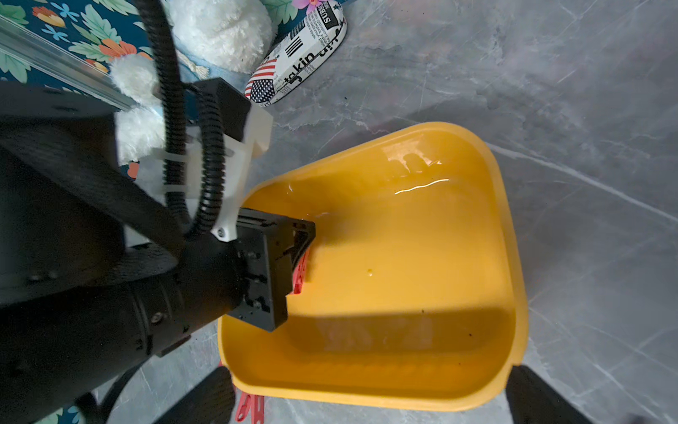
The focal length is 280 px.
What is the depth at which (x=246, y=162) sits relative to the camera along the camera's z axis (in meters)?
0.175

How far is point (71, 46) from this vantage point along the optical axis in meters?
0.535

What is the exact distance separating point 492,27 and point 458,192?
15.2 centimetres

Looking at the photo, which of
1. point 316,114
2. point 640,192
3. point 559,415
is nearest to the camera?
point 559,415

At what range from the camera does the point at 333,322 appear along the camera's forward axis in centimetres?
26.2

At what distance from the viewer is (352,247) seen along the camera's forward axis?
26.9 centimetres

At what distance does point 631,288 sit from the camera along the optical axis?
16.0cm

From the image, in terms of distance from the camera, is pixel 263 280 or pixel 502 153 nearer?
pixel 263 280

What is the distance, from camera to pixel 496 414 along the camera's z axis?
0.181 m

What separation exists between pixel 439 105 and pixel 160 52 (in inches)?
8.89

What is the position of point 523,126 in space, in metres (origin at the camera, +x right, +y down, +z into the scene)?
(0.148, -0.064, 0.218)

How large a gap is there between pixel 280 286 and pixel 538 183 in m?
0.198

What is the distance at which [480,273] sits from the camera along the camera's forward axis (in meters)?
0.204

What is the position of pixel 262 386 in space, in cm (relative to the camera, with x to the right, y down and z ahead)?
(-5.7, 12.5, 21.9)

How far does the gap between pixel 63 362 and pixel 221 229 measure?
80 millimetres

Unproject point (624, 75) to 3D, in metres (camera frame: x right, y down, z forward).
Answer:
(0.205, -0.091, 0.189)

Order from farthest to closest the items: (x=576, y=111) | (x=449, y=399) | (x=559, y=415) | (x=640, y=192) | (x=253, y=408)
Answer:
(x=253, y=408)
(x=576, y=111)
(x=640, y=192)
(x=449, y=399)
(x=559, y=415)

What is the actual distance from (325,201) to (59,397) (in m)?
0.208

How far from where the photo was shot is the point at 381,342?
9.17 inches

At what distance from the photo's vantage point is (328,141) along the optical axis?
13.01 inches

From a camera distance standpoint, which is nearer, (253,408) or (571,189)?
(571,189)

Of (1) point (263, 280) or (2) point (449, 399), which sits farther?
(1) point (263, 280)

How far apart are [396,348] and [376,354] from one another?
18mm
